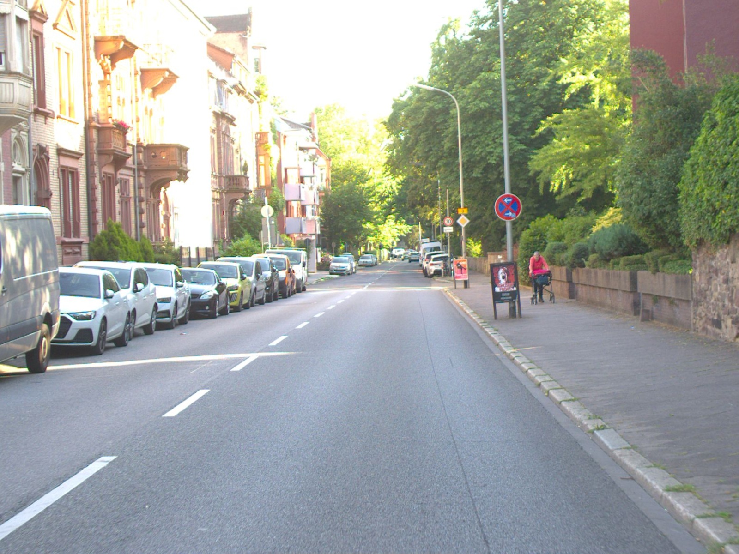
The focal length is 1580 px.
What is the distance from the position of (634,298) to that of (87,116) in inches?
905

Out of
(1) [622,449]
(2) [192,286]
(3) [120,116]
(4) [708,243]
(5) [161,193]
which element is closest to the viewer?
(1) [622,449]

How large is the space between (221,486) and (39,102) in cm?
2968

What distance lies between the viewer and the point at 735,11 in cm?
3294

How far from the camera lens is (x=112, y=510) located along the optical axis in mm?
9571

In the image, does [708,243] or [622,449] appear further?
[708,243]

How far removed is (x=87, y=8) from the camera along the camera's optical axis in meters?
50.7

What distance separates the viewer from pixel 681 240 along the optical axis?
2831cm

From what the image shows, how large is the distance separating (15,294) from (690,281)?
38.2 ft

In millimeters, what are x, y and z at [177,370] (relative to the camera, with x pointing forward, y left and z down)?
(21325, 2589, 1257)

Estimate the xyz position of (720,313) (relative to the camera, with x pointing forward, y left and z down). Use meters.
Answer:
(23.73, -5.24, 0.54)

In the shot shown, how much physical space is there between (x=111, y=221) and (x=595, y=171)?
30.6 m

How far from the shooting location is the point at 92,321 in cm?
2581

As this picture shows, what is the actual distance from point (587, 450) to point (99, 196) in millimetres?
41074

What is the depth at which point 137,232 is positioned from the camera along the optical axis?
167 ft

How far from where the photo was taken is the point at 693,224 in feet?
88.3

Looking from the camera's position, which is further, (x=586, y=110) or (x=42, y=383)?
(x=586, y=110)

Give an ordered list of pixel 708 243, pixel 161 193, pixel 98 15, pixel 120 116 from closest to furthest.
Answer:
pixel 708 243, pixel 98 15, pixel 120 116, pixel 161 193

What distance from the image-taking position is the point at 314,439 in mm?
13179

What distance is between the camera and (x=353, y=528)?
879cm

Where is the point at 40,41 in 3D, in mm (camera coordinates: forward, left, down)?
(39196, 8184, -5819)

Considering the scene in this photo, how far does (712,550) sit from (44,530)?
12.0 ft

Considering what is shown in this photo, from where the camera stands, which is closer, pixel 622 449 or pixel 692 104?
pixel 622 449
